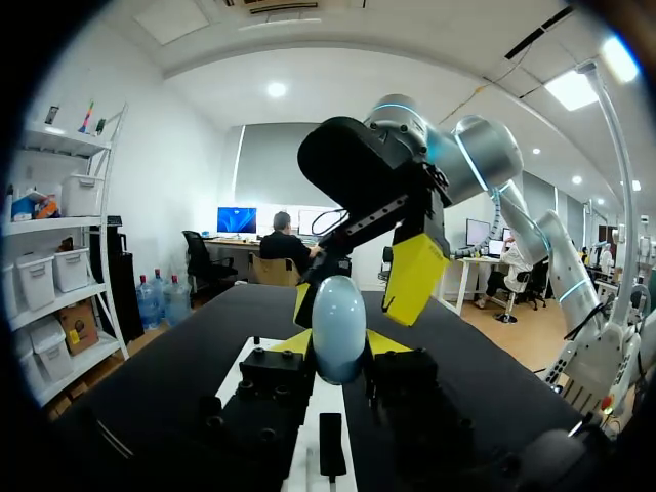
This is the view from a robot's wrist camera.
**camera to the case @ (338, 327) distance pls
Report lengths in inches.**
3.5

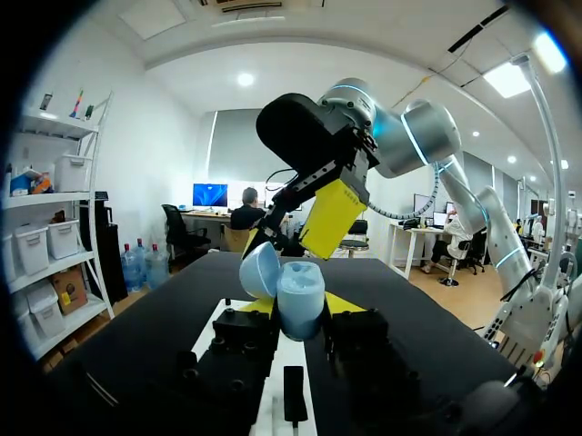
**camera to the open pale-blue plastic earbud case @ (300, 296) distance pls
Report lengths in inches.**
3.5

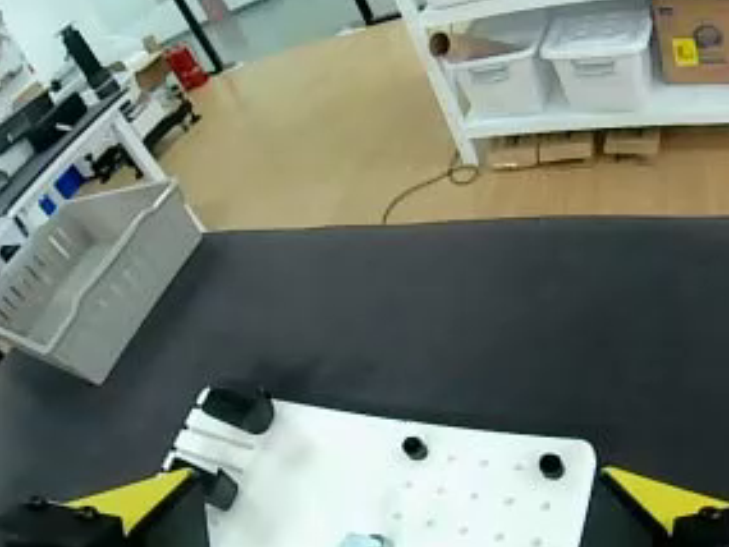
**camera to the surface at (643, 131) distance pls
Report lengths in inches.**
59.1

